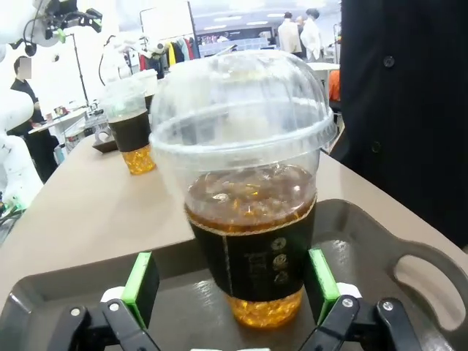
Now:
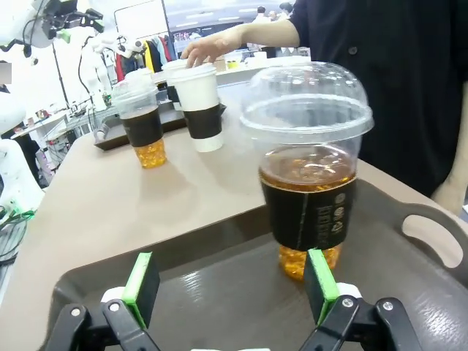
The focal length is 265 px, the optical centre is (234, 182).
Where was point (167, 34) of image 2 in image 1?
[192, 36]
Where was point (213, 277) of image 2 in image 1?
[156, 306]
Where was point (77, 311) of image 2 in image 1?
on the gripper
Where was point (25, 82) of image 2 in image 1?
[45, 78]
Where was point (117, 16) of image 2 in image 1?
[142, 16]
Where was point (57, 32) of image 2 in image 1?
[53, 32]
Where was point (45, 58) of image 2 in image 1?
[65, 56]
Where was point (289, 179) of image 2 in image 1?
[207, 213]
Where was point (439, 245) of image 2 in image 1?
[439, 297]
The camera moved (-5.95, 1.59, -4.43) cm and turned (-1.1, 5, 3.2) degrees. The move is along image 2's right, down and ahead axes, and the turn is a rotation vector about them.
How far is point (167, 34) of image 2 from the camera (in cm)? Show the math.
Same point in image 1: (192, 36)
Lens distortion: too large to triangulate
Depth ≈ 426.5 cm
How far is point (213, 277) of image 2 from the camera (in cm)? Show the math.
Same point in image 1: (156, 306)
Lens distortion: too large to triangulate
Depth ≈ 24.9 cm
